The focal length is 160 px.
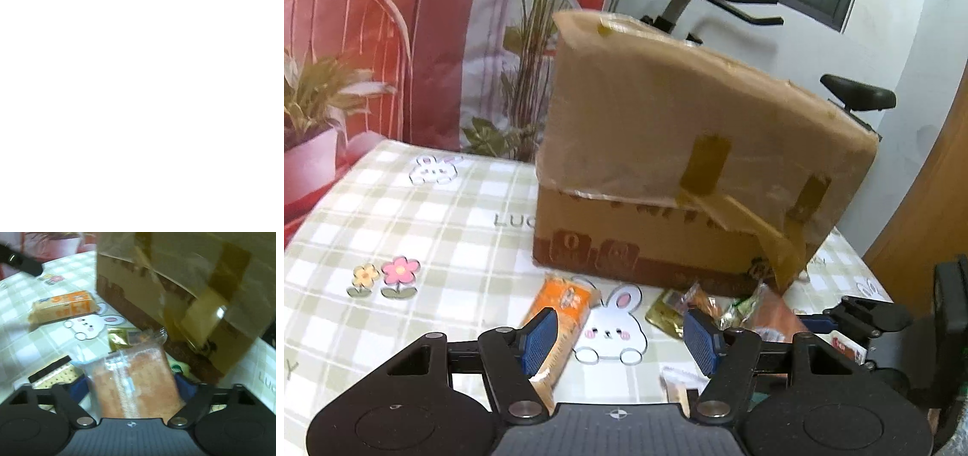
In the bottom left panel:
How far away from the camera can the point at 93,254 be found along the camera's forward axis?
20.41 inches

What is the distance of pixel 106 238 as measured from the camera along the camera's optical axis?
0.696 ft

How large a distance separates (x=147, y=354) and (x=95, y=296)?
0.774ft

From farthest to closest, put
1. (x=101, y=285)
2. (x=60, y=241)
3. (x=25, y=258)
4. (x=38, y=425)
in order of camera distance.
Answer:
(x=60, y=241)
(x=101, y=285)
(x=25, y=258)
(x=38, y=425)

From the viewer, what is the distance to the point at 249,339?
0.132m

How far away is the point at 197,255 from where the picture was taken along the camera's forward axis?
132mm

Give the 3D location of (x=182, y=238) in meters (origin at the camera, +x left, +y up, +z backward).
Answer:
(-0.047, 0.106, -0.132)

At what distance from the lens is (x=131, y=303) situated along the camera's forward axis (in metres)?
0.243

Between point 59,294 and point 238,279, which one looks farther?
point 59,294

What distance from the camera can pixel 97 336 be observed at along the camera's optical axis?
237mm

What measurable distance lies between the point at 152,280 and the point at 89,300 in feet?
0.389

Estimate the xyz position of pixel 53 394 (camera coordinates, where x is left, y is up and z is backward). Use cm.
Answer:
(4.5, -2.8, -7.6)

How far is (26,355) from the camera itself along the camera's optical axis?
7.51 inches

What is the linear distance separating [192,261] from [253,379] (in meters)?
0.220

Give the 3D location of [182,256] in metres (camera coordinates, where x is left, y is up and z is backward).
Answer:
(-0.047, 0.090, -0.144)

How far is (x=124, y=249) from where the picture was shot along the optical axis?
0.197 meters

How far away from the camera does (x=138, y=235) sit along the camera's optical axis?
0.553 ft

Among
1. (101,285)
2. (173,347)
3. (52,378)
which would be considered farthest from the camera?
(101,285)

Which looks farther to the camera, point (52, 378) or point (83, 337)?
point (83, 337)

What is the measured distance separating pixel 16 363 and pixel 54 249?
22.47 inches

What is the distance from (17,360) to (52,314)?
0.096 m

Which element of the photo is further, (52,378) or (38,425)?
(52,378)

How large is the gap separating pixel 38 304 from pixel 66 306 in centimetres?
5.1
